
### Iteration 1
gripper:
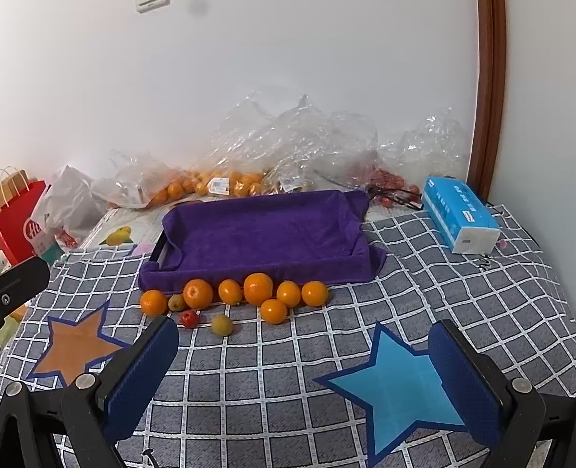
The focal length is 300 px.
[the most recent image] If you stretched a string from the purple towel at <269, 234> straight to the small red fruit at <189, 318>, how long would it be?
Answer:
roughly 21.4 cm

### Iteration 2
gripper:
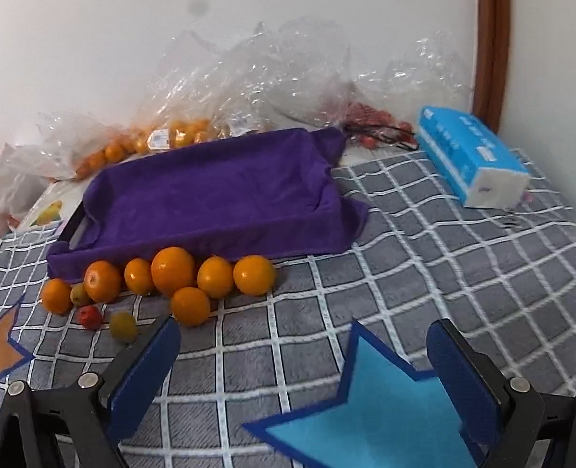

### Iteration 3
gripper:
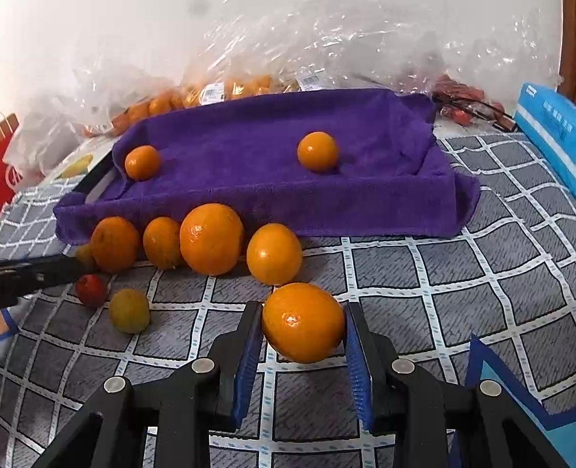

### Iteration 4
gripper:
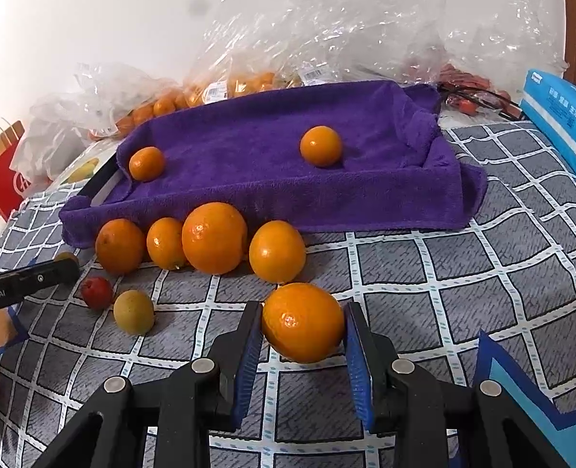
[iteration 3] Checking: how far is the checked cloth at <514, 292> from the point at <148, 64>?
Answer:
roughly 66.5 cm
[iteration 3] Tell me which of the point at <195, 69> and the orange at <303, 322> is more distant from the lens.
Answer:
the point at <195, 69>
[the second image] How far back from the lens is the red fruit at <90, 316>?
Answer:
roughly 22.2 cm
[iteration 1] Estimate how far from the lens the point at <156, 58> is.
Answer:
roughly 57.3 cm
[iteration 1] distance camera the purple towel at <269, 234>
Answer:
roughly 51.4 cm
